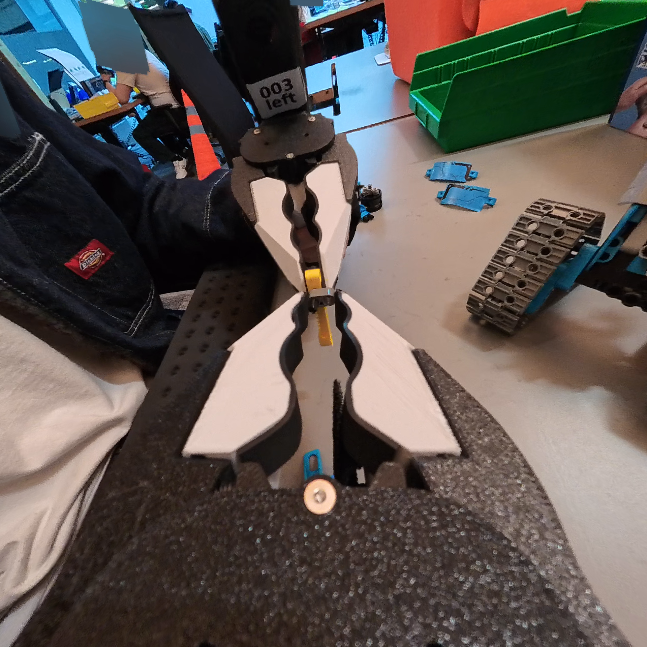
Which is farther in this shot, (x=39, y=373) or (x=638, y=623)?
(x=39, y=373)

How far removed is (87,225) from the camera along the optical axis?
0.932 feet

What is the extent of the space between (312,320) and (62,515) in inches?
10.46

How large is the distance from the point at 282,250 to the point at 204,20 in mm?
5970

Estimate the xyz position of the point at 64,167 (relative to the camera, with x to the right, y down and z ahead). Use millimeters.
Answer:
(-259, -155, 271)

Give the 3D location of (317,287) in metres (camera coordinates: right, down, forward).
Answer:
(-0.003, -0.021, 0.154)

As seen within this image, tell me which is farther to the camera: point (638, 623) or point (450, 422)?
point (638, 623)

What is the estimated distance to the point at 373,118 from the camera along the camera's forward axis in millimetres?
641

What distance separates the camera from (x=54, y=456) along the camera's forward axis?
23.0cm

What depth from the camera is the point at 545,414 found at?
17.9 cm

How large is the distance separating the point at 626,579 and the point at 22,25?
284.55 inches

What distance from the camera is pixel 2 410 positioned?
21.2cm

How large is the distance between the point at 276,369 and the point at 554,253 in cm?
19.8

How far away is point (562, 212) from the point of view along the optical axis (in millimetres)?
179

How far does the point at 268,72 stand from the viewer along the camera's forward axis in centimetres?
18.0

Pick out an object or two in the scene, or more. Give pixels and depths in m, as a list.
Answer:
- small grey connector (320, 293): 0.149 m
- tracked vehicle (532, 266): 0.187 m

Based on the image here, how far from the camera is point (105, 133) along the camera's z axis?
2.81 meters
